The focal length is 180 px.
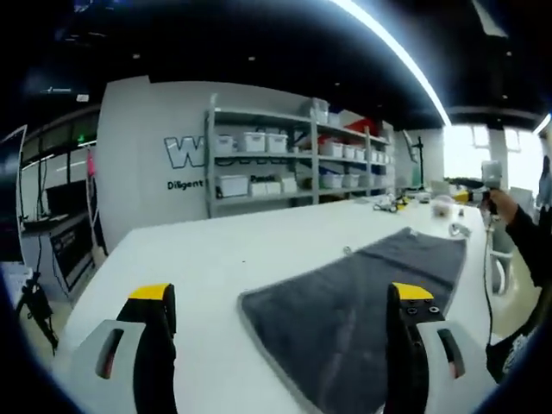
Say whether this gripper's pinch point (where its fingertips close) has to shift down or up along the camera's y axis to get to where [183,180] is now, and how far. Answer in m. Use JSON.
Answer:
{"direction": "up", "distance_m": 0.415}

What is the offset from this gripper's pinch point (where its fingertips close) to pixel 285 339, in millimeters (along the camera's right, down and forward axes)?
(12, 143, 91)

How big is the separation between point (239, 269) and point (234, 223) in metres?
0.474

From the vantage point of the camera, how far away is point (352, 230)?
71.5 centimetres

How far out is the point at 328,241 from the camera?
612 mm

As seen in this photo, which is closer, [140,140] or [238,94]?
[140,140]

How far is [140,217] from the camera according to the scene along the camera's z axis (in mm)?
2007

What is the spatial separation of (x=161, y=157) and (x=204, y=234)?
2.071m

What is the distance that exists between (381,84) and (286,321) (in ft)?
12.698

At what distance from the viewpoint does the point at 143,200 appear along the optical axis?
202.5cm

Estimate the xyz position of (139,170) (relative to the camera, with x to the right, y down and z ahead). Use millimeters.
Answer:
(-1921, -496, 1941)

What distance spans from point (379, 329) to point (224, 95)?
10.258 ft

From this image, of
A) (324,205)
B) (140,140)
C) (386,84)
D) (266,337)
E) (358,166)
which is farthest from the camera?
(358,166)

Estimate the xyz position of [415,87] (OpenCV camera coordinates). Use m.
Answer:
(2.672, -2.335, 2.255)

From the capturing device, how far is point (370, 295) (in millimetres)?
295

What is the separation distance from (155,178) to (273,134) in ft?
5.694

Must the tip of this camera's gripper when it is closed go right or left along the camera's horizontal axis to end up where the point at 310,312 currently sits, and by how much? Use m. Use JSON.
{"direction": "right", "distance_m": 0.057}

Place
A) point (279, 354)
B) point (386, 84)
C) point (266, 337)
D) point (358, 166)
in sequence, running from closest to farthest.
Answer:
1. point (279, 354)
2. point (266, 337)
3. point (386, 84)
4. point (358, 166)

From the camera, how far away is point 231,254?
52.9cm

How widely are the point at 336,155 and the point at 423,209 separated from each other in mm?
2126

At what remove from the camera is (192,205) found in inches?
95.86

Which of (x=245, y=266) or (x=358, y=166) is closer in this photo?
(x=245, y=266)

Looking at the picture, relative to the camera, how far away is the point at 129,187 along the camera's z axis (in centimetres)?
187.6

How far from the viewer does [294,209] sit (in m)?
1.223

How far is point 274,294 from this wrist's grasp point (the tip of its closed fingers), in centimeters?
24.2

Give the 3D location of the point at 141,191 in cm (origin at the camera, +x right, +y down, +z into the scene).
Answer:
(-190.0, -20.0, 199.1)

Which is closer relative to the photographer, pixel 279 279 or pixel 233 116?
pixel 279 279
